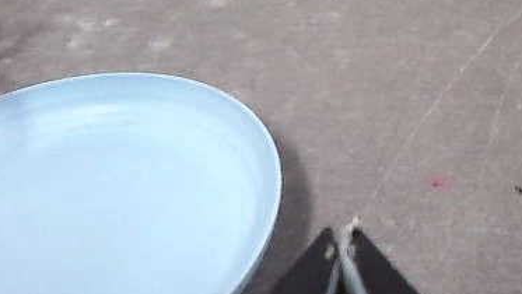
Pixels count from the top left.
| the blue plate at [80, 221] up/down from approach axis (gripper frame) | 0.074 m down. |
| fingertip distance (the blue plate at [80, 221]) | 0.196 m. |
